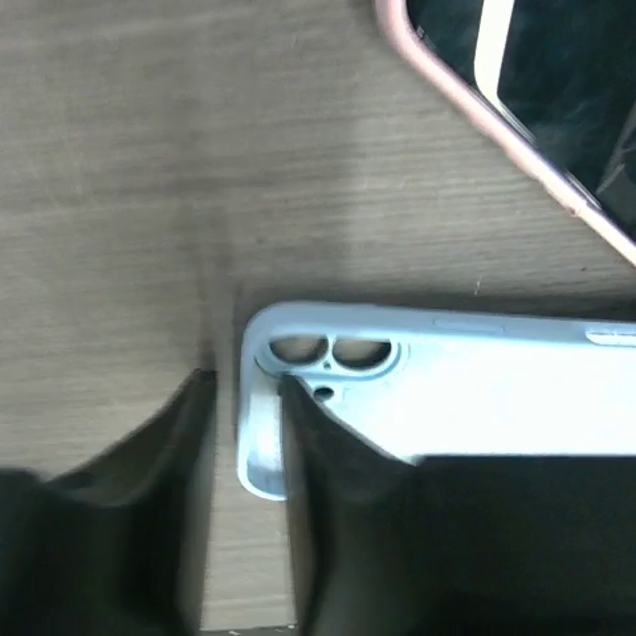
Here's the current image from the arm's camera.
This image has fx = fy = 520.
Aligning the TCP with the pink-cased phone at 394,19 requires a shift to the right.
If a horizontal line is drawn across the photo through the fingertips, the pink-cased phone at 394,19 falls above it.
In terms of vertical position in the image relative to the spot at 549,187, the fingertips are further down.
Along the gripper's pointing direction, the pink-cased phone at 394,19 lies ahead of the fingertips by 19 mm.
